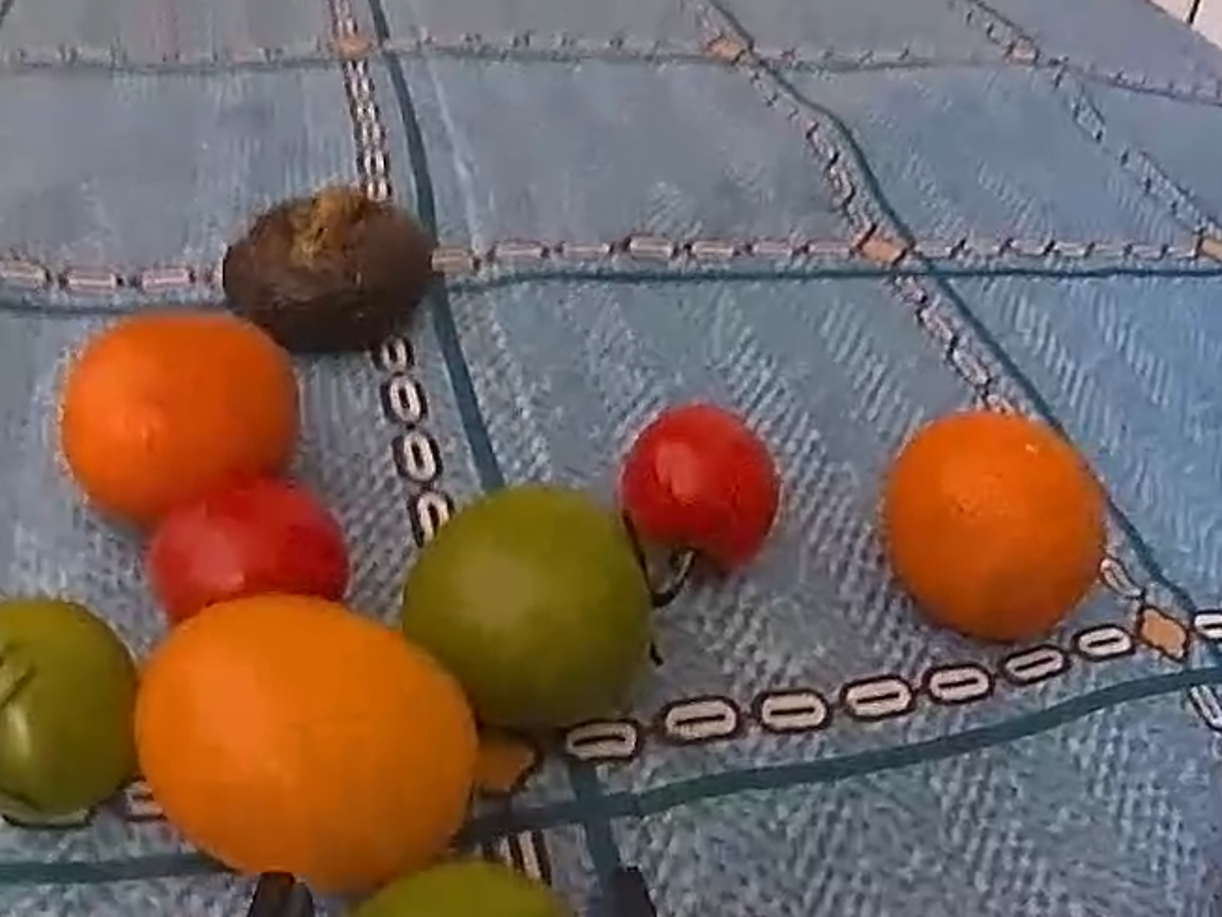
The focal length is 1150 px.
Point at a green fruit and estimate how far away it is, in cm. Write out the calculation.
Position in the image: (530, 596)
Edge pixels: (454, 513), (624, 700)
Apparent size = sqrt((624 - 454)^2 + (700 - 513)^2) = 253 px
True size: about 3.4 cm
Distance = focal length * true size / apparent size = 1150 * 3.4 / 253 = 15.5 cm
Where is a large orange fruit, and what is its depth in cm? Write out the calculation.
Position in the image: (300, 738)
Edge pixels: (137, 702), (474, 781)
Apparent size = sqrt((474 - 137)^2 + (781 - 702)^2) = 346 px
True size: about 4.2 cm
Distance = focal length * true size / apparent size = 1150 * 4.2 / 346 = 14.0 cm
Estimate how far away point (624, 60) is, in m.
0.332
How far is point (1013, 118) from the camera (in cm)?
32.7
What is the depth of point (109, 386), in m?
0.169
